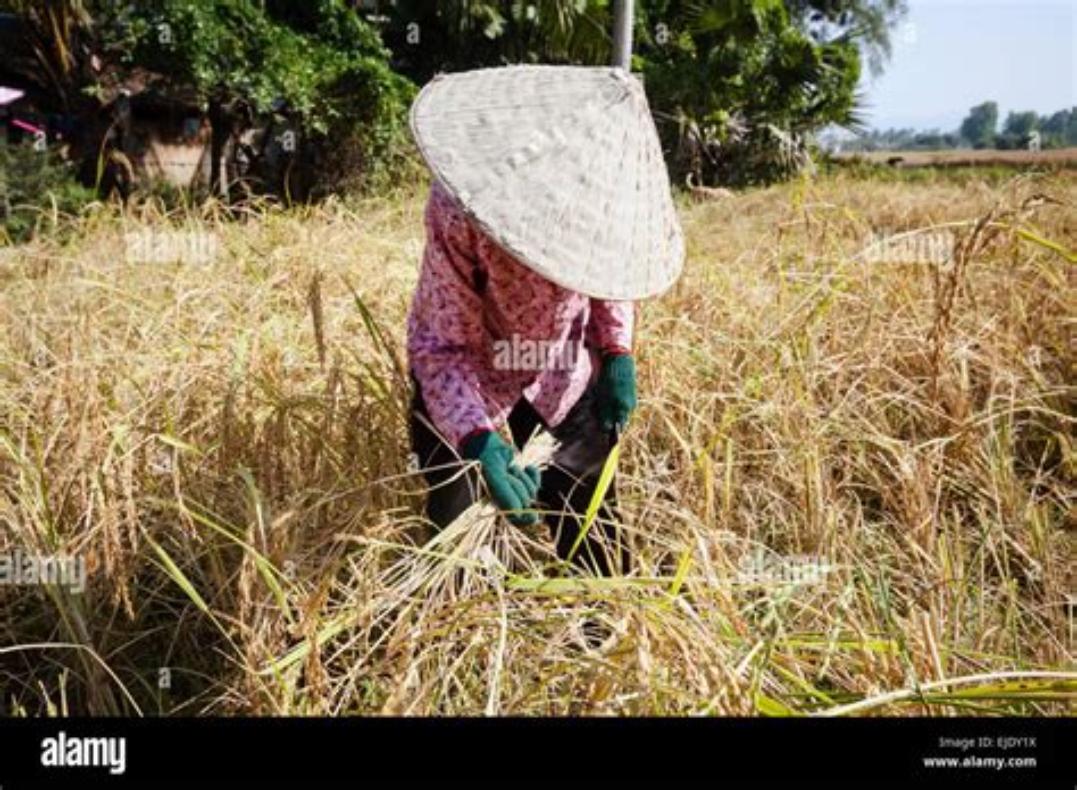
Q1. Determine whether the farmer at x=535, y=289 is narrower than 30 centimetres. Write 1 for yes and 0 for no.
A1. 0

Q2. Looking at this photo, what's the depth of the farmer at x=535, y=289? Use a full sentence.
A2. In this image, the depth of the farmer at x=535, y=289 is roughly 202.7 centimetres.

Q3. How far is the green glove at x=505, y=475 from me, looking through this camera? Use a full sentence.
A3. Looking through the camera, the green glove at x=505, y=475 is about 190.8 centimetres away.

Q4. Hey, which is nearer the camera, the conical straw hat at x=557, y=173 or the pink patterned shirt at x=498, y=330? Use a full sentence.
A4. For the conical straw hat at x=557, y=173 versus the pink patterned shirt at x=498, y=330, closer to the camera is the conical straw hat.

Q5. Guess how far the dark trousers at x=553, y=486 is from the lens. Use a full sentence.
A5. In this image, the depth of the dark trousers at x=553, y=486 is roughly 222.3 centimetres.

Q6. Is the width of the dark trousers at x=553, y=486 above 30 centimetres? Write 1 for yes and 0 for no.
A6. 1

